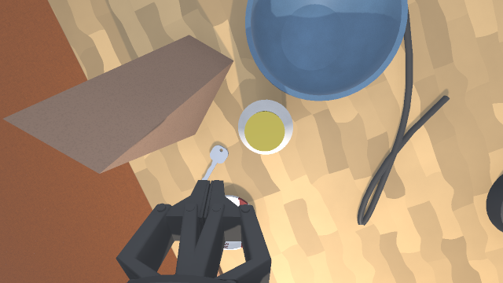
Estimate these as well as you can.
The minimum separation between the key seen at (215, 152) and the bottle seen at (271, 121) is 3.4 cm.
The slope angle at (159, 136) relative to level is 90°.
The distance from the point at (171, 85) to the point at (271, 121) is 8.9 cm.
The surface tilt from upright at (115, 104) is 32°.
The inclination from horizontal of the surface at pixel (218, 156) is 0°.
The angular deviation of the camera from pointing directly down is 10°.
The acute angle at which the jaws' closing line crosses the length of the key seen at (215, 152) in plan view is 60°.
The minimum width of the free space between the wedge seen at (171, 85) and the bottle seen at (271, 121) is 4.2 cm.
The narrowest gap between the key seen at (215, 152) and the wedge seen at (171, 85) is 2.7 cm.
